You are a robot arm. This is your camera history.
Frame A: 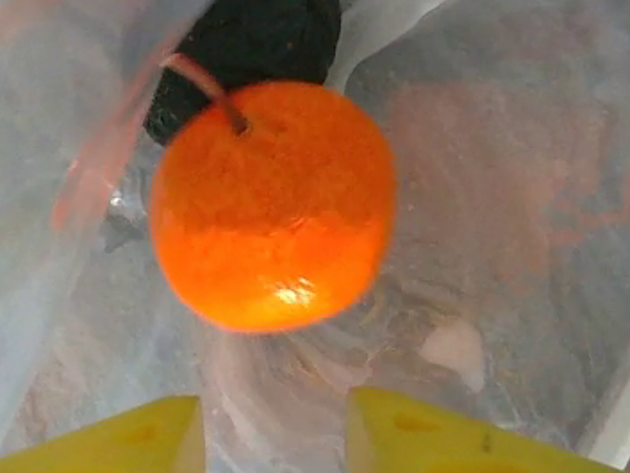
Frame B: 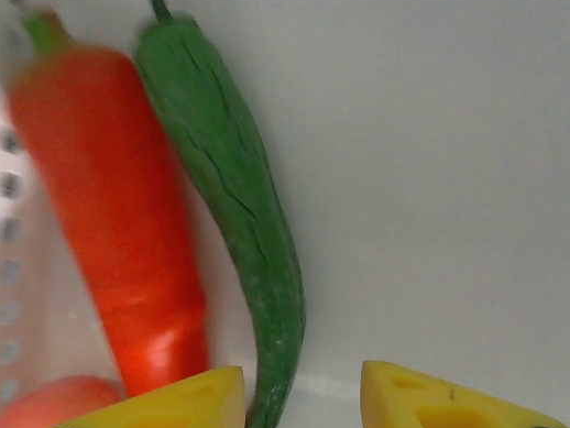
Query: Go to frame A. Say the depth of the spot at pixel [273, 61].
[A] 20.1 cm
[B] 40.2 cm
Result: A
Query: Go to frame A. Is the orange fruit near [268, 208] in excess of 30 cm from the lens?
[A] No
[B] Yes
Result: A
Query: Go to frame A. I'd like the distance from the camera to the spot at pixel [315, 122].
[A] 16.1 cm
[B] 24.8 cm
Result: A
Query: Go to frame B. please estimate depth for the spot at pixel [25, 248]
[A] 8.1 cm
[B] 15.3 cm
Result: B
